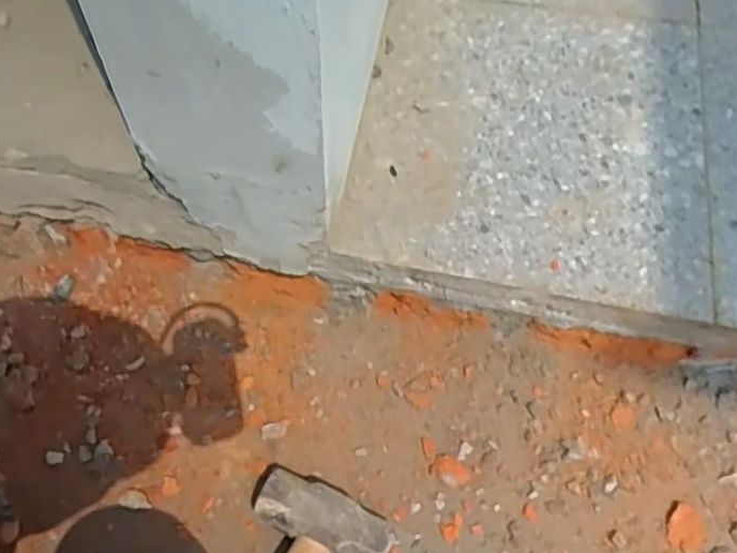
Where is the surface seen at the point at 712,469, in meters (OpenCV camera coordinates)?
(0.275, 0.155, 0.552)

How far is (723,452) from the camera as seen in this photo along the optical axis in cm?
55.7

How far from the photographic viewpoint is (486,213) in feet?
1.768

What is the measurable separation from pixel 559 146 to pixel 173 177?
0.317 m

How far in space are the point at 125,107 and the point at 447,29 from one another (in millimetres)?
334

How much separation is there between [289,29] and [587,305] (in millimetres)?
315

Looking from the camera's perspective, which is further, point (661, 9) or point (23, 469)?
point (661, 9)

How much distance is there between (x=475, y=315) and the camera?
58.5 centimetres

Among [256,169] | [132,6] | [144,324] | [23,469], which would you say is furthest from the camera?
[144,324]

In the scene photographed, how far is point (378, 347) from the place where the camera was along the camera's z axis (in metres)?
0.584

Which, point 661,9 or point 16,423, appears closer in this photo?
point 16,423

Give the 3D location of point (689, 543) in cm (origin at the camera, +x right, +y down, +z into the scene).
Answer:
(24.4, 20.3, 52.4)

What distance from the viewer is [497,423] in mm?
561

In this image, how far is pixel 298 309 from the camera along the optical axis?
0.597 metres

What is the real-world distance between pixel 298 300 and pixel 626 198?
0.939ft

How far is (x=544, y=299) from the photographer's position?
521mm

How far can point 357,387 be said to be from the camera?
0.569m

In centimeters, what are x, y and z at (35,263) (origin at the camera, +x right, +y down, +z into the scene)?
(-30.4, -1.2, 60.1)

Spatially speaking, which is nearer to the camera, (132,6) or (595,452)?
(132,6)

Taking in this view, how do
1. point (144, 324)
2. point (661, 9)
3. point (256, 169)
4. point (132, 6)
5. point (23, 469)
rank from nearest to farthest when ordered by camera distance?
1. point (132, 6)
2. point (256, 169)
3. point (23, 469)
4. point (144, 324)
5. point (661, 9)

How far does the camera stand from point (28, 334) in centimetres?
57.3

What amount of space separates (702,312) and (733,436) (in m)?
0.129

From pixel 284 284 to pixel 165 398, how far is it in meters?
0.139
